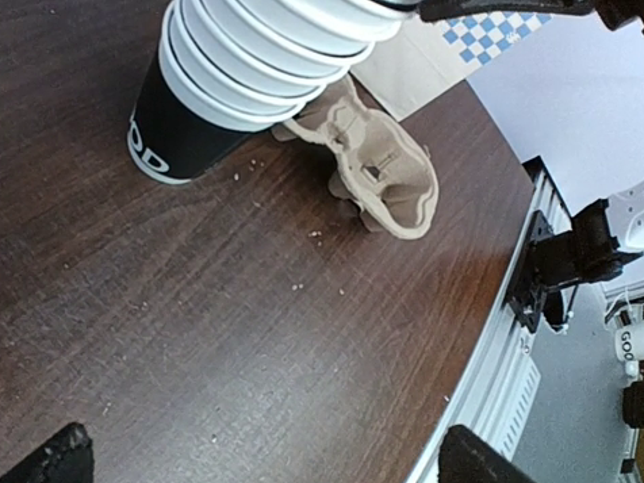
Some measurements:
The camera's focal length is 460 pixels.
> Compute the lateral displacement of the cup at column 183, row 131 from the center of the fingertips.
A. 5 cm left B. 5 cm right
A
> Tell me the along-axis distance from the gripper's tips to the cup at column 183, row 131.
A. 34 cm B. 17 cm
B
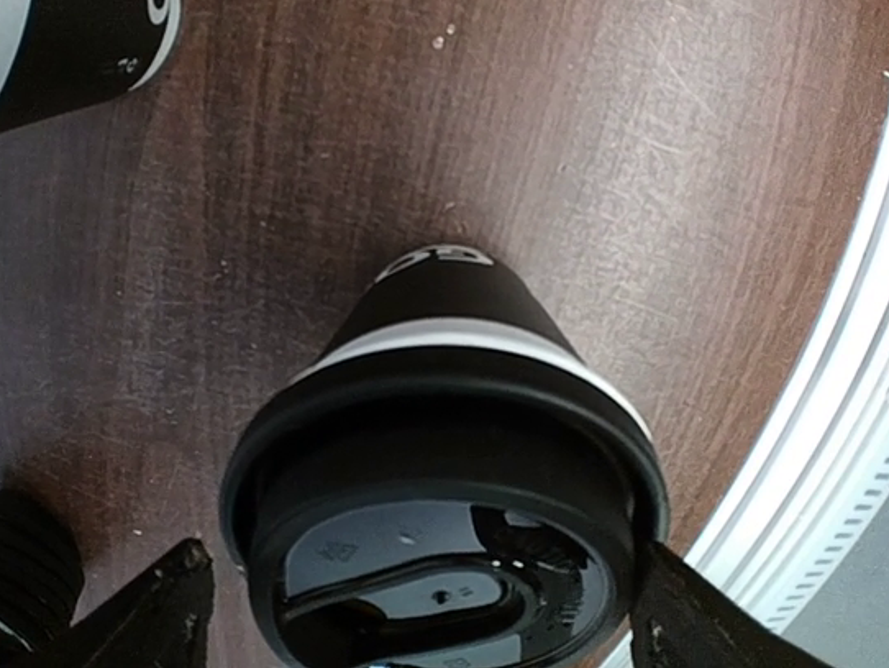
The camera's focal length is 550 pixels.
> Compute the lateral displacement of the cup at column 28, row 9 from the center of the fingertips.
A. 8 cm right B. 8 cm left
B
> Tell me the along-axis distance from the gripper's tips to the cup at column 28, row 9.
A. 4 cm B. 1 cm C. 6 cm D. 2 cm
A
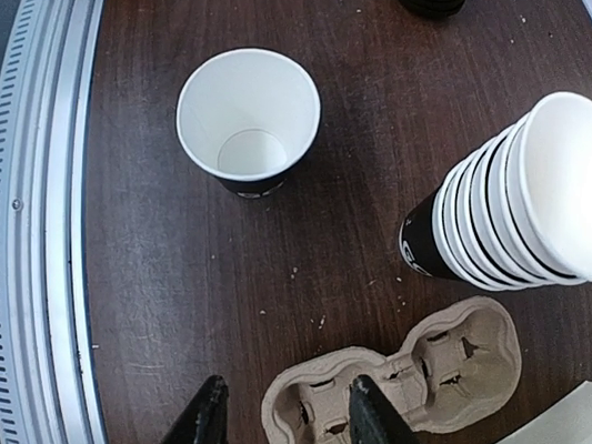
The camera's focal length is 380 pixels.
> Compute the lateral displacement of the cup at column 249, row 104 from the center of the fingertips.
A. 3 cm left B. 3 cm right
A
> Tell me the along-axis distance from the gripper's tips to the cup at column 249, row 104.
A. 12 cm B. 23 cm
B
